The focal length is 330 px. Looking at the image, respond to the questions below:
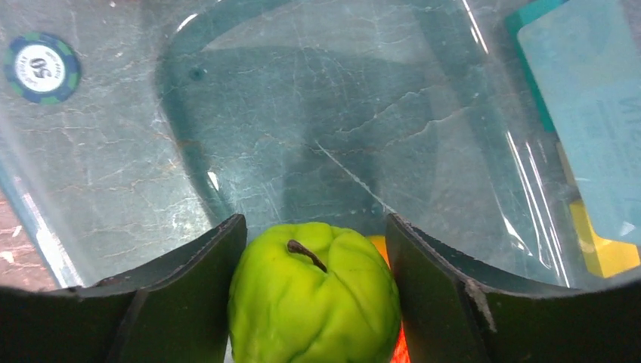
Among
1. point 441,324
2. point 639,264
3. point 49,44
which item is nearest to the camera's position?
point 441,324

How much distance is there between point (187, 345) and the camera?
0.273ft

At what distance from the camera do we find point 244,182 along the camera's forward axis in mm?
200

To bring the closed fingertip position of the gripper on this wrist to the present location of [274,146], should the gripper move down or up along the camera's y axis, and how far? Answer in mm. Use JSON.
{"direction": "up", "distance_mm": 39}

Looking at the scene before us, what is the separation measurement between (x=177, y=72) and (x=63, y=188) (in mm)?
99

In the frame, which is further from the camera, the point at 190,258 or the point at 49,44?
the point at 49,44

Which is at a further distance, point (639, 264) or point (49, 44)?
point (639, 264)

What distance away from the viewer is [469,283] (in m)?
0.071

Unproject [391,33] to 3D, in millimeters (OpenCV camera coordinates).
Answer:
(43, -88, 193)

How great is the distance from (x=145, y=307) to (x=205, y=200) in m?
0.142

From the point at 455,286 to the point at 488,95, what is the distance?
0.165 m

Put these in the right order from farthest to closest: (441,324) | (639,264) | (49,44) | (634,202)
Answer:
(639,264)
(49,44)
(634,202)
(441,324)

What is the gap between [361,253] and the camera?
0.112 metres

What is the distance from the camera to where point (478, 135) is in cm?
20.3

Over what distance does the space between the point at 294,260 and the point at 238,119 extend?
0.116 m

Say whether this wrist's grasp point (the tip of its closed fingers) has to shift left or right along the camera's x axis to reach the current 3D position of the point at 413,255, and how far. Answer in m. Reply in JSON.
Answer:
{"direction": "right", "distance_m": 0.032}

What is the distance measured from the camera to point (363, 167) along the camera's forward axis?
0.663ft

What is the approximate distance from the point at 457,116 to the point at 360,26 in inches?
3.14

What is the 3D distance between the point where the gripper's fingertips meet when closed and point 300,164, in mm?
59

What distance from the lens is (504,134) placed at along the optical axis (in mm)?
204

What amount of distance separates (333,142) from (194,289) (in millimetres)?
131

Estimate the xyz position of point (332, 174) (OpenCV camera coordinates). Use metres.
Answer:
(0.008, -0.005, 0.202)

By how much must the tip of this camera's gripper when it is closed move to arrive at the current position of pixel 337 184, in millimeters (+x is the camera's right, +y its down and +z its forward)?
(13, -16, 53)

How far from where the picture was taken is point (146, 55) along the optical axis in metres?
0.188

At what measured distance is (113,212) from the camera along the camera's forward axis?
0.651 feet

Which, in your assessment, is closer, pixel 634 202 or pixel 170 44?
pixel 634 202

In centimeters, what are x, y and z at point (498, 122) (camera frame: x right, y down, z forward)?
(11.2, -3.7, 20.2)
